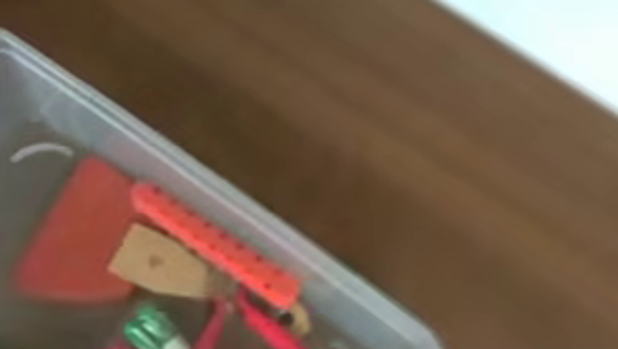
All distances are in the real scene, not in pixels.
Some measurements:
direct distance pixel (230,59)–pixel (424,132) - 15.1 cm.
depth at pixel (63,245) - 44.3 cm.
distance camera to pixel (412,82) - 50.7 cm.
pixel (143,285) camera range - 43.2 cm.
